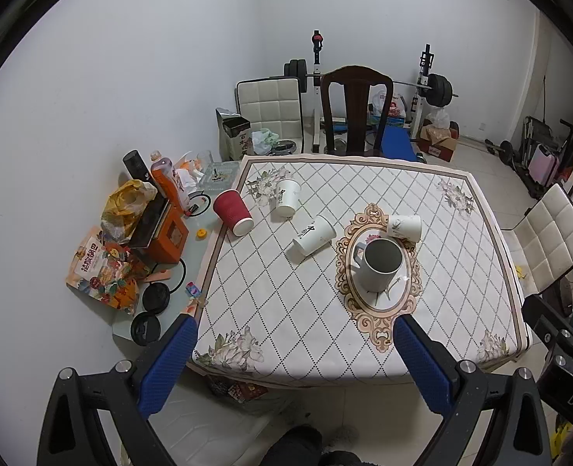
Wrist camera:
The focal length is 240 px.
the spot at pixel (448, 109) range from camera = 192.1 cm
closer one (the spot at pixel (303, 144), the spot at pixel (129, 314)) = the spot at pixel (129, 314)
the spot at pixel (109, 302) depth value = 45.0 cm
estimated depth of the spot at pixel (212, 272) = 56.5 cm
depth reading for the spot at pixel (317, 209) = 65.7 cm
